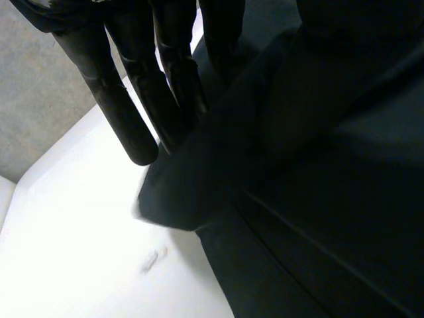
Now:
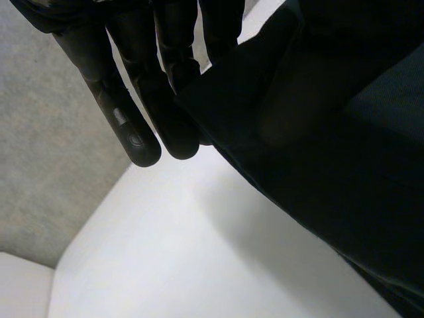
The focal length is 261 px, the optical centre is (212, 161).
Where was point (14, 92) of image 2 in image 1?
out of view
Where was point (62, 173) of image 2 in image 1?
[34, 96]
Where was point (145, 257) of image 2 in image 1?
[99, 159]
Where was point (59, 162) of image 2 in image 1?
[32, 85]
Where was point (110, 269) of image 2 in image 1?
[68, 172]
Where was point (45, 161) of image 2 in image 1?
[18, 82]
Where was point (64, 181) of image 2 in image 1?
[35, 104]
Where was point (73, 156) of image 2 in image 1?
[46, 83]
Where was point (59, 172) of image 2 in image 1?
[30, 95]
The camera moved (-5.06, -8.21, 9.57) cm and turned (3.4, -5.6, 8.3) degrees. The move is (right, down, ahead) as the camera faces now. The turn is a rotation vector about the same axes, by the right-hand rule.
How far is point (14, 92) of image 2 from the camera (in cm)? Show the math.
Match in image 1: out of view, so can't triangulate
Estimated depth ≈ 47.8 cm
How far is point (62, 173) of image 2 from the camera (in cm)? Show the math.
Match in image 1: (34, 96)
Lens distortion: small
Corrected for the turn = (34, 96) rotated by (-3.4, 5.6, -8.3) degrees = (65, 138)
Disparity in y = 138 - 173 = -35 px
Pixels from centre = 138 - 161 = -23 px
Depth = (focal length × move down - pixels from centre × move ahead) / disparity = (261 × (-8.21) - (-23) × 9.57) / (-35) = (-2142.81 - (-220.11)) / (-35) = -1922.7 / (-35) = 54.9 cm
